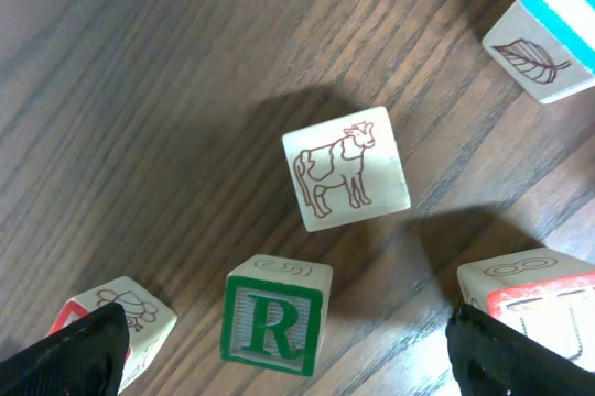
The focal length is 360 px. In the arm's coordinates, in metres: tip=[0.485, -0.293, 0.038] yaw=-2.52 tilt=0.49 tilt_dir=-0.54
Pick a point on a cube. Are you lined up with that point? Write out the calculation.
Cube: pixel (277, 293)
Spot straight below the gripper: (287, 313)
Offset right in the picture: about -0.003 m
Offset up in the picture: about 0.006 m
Picture right, in the arm's axes = (cos(yaw), sin(yaw)) = (cos(-2.52), sin(-2.52)) = (-0.813, -0.582)
Picture up, in the arm's axes = (-sin(yaw), cos(yaw)) = (0.582, -0.813)
Move = offset right * picture right + offset up * picture up = -0.003 * (-0.813, -0.582) + 0.006 * (0.582, -0.813) = (0.006, -0.003) m
Target = tip + move = (0.485, -0.293) + (0.006, -0.003) = (0.491, -0.296) m
Length of the move = sqrt(0.006^2 + (-0.003)^2) = 0.007 m
Lined up (within 0.02 m)? 0.007 < 0.02, so yes
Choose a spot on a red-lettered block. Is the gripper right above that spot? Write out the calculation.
Red-lettered block: pixel (541, 290)
Spot straight below the gripper: (287, 313)
Offset right in the picture: about 0.066 m
Offset up in the picture: about 0.012 m
Picture right, in the arm's axes = (cos(yaw), sin(yaw)) = (cos(-2.52), sin(-2.52)) = (-0.813, -0.582)
Picture up, in the arm's axes = (-sin(yaw), cos(yaw)) = (0.582, -0.813)
Move = offset right * picture right + offset up * picture up = 0.066 * (-0.813, -0.582) + 0.012 * (0.582, -0.813) = (-0.047, -0.048) m
Target = tip + move = (0.485, -0.293) + (-0.047, -0.048) = (0.438, -0.341) m
Length of the move = sqrt((-0.047)^2 + (-0.048)^2) = 0.067 m
Lined up (within 0.02 m)? 0.067 >= 0.02, so no
